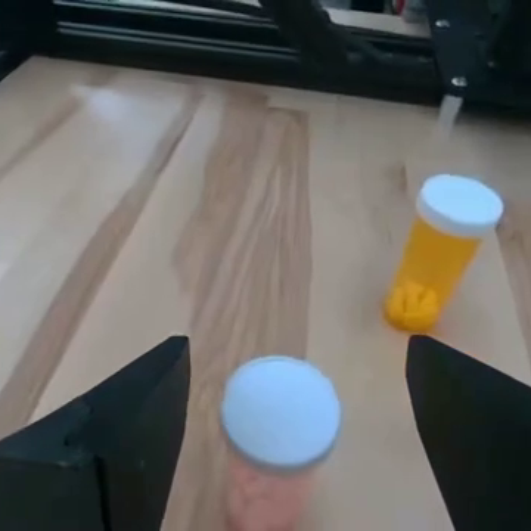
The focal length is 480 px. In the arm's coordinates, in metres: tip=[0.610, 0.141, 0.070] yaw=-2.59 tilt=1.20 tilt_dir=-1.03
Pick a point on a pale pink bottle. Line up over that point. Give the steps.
Pale pink bottle: pixel (279, 428)
Spot straight below the gripper: (284, 356)
Gap right in the image: about -0.002 m
Gap up in the image: about -0.017 m
Image right, in the arm's axes = (cos(yaw), sin(yaw)) = (cos(-2.59), sin(-2.59)) = (-0.852, -0.524)
Image up, in the arm's axes = (-sin(yaw), cos(yaw)) = (0.524, -0.852)
Move = gap right * image right + gap up * image up = -0.002 * (-0.852, -0.524) + (-0.017) * (0.524, -0.852) = (-0.007, 0.016) m
New position = tip + move = (0.610, 0.141) + (-0.007, 0.016) = (0.603, 0.157) m
Distance to move = sqrt((-0.007)^2 + 0.016^2) = 0.017 m
Lined up to begin with (within 0.02 m)? 0.017 < 0.02, so yes
